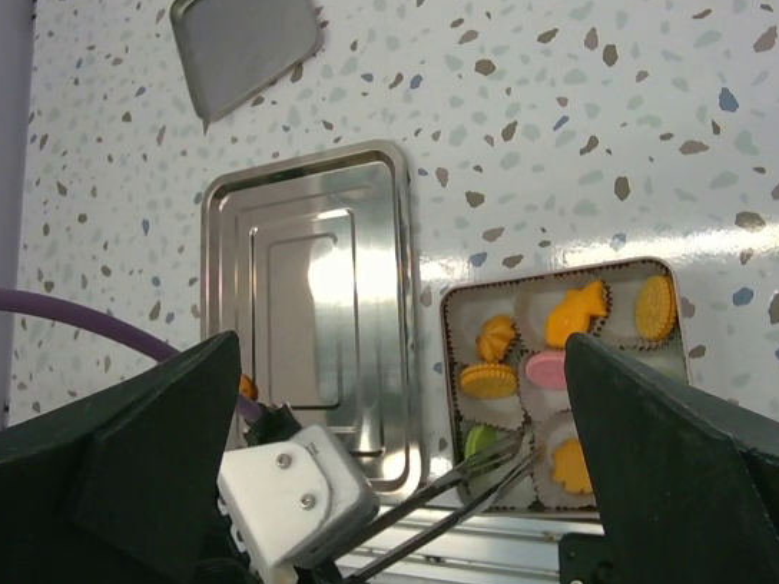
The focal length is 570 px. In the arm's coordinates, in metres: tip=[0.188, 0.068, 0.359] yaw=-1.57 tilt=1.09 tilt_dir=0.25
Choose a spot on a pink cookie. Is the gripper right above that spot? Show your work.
Pink cookie: at (546, 367)
Where the gripper would land: (585, 362)
Error right in the image: about -0.024 m
Error up in the image: about -0.004 m
Image right, in the arm's axes = (cos(yaw), sin(yaw)) = (cos(-1.57), sin(-1.57)) = (0.001, -1.000)
Image up, in the arm's axes = (-sin(yaw), cos(yaw)) = (1.000, 0.001)
Move = error right * image right + error up * image up = -0.024 * (0.001, -1.000) + (-0.004) * (1.000, 0.001) = (-0.004, 0.024) m
Goal = tip + move = (0.188, 0.068) + (-0.004, 0.024) = (0.184, 0.092) m
Distance to move = sqrt((-0.004)^2 + 0.024^2) = 0.024 m
Lined up (within 0.02 m)? 0.024 >= 0.02, so no
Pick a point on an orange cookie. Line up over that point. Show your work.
Orange cookie: at (572, 317)
Where the gripper would land: (585, 362)
Error right in the image: about -0.004 m
Error up in the image: about 0.035 m
Image right, in the arm's axes = (cos(yaw), sin(yaw)) = (cos(-1.57), sin(-1.57)) = (0.001, -1.000)
Image up, in the arm's axes = (-sin(yaw), cos(yaw)) = (1.000, 0.001)
Move = error right * image right + error up * image up = -0.004 * (0.001, -1.000) + 0.035 * (1.000, 0.001) = (0.035, 0.004) m
Goal = tip + move = (0.188, 0.068) + (0.035, 0.004) = (0.223, 0.072) m
Distance to move = sqrt(0.035^2 + 0.004^2) = 0.035 m
Lined up before moving (within 0.02 m)? 0.035 >= 0.02, so no
